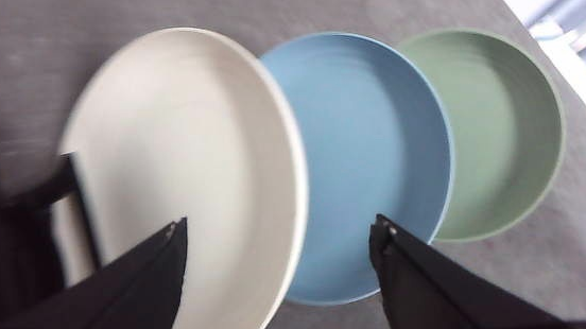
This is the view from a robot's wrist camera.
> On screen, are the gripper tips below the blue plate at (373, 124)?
Yes
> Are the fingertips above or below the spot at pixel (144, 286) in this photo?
Above
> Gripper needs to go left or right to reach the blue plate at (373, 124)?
Right
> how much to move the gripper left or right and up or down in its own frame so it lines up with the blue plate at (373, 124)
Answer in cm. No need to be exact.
Right by 7 cm, then down by 5 cm
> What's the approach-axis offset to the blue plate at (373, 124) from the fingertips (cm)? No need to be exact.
About 22 cm
